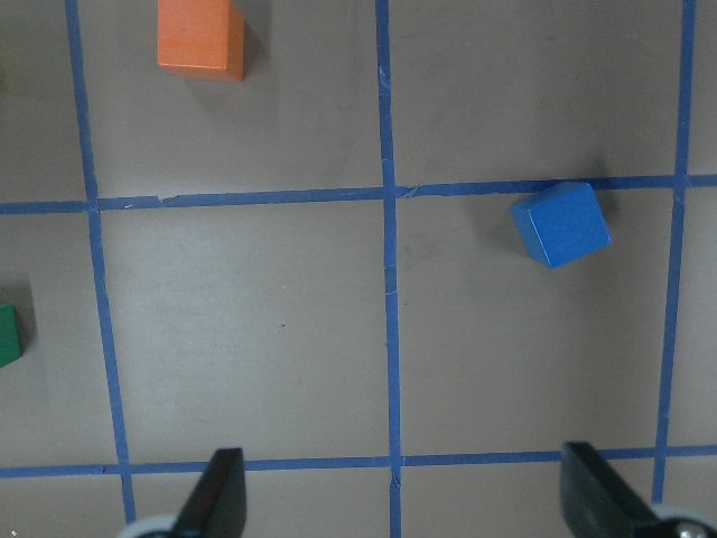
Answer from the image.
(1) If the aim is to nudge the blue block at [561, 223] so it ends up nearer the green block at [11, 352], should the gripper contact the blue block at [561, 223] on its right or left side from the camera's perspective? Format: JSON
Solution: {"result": "right"}
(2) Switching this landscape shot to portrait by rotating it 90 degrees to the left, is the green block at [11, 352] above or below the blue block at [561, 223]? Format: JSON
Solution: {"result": "below"}
